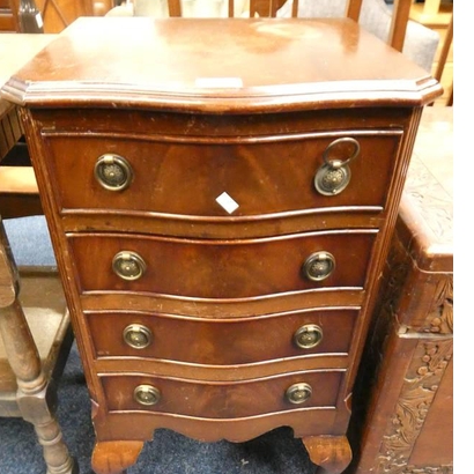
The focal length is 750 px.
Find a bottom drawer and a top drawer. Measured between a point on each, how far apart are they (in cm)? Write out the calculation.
Bottom drawer: at (221, 394), depth ≈ 108.8 cm
Top drawer: at (220, 171), depth ≈ 86.4 cm
Difference in the image plane ≈ 29.6 cm
Depth difference = 108.8 − 86.4 = 22.4 cm
Distance = √(difference in the image plane² + depth difference²) = √(29.6² + 22.4²) = 37.1 cm
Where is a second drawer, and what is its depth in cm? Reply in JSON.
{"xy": [221, 264], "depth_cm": 93.9}
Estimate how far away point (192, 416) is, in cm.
112.4
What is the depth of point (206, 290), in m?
0.966
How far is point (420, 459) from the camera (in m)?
1.213
